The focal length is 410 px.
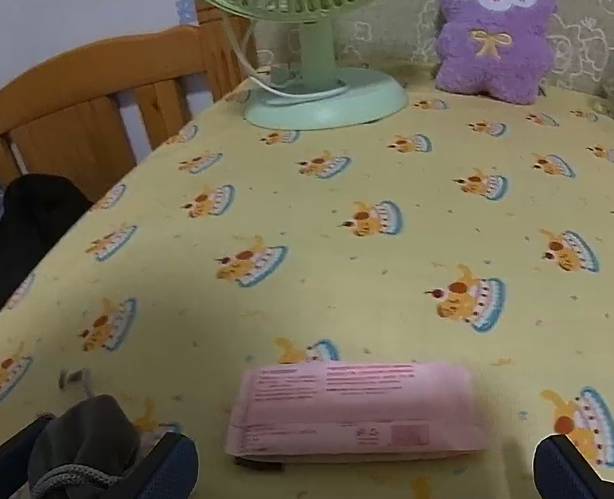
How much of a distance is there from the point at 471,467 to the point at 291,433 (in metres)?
0.065

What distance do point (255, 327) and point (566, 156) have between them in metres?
0.291

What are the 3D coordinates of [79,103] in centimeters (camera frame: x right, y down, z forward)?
(-45.1, -30.3, 68.3)

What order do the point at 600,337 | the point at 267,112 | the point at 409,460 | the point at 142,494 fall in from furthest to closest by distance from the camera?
the point at 267,112 > the point at 600,337 > the point at 409,460 > the point at 142,494

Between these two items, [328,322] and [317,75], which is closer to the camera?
[328,322]

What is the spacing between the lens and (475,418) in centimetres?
13.0

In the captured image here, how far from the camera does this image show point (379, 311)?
0.184 meters

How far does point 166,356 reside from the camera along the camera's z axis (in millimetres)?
181

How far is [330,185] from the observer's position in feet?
0.917

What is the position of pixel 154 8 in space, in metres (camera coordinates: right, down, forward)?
(-0.260, -0.404, 0.558)

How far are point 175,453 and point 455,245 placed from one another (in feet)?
0.578

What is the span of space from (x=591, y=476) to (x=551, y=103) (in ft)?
1.522

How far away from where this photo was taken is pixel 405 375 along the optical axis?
0.473 ft

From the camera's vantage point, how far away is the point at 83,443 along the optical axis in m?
0.115

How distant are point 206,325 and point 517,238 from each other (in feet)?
0.575

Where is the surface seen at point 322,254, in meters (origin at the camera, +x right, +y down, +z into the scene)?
(0.008, 0.003, 0.222)

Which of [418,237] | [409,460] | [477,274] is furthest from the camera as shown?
[418,237]

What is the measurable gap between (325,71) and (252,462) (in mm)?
372

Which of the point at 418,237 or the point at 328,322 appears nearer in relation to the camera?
the point at 328,322

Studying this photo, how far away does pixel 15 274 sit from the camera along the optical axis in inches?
22.22

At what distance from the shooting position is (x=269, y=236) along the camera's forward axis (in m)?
0.241

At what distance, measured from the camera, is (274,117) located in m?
0.384

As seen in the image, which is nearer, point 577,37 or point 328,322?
point 328,322
